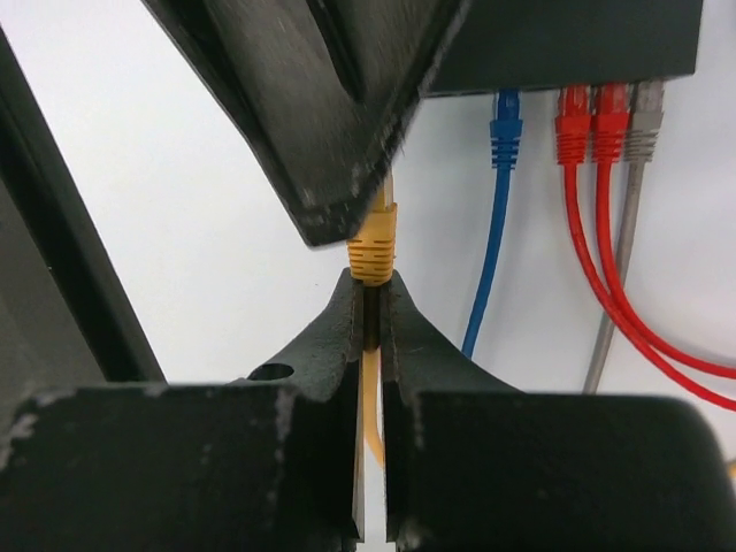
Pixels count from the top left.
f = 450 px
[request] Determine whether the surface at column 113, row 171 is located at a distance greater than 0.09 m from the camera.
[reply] yes
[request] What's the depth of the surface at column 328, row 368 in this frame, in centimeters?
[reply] 7.6 cm from the camera.
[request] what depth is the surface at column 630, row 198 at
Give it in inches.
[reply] Roughly 8.3 in from the viewpoint.
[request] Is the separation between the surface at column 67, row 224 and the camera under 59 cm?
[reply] yes
